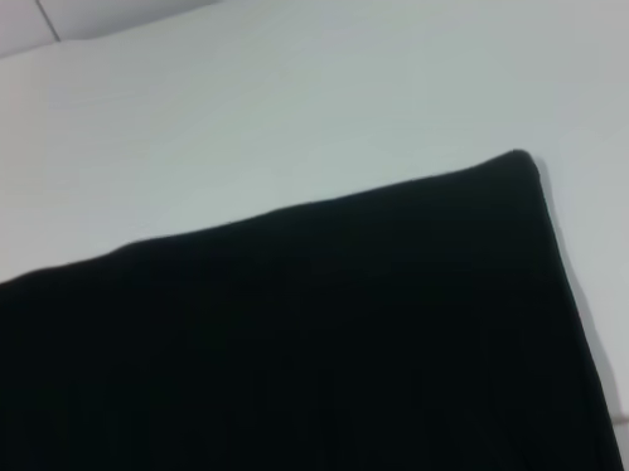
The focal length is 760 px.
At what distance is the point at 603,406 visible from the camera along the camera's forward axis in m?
0.295

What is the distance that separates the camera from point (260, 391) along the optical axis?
35.5cm

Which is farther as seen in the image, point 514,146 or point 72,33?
point 72,33

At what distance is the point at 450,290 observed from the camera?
0.365m

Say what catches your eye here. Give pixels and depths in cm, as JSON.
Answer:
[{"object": "shirt", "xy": [285, 374], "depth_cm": 35.8}]

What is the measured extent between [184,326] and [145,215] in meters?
0.135

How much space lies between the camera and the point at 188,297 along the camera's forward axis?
425 millimetres

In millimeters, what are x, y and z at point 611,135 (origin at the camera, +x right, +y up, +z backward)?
(163, 55, -420)

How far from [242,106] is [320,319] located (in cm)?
27.0

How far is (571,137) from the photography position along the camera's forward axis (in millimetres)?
431

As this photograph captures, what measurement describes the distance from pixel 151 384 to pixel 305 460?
3.96 inches

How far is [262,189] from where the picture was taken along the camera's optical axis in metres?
0.496

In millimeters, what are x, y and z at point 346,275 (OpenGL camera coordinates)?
(16, -21, -398)

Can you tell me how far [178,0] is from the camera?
2.643 ft

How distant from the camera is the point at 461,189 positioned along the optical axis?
0.424m

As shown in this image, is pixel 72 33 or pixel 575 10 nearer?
pixel 575 10

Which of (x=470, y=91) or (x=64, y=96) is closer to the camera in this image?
(x=470, y=91)

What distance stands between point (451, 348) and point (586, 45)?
0.873ft
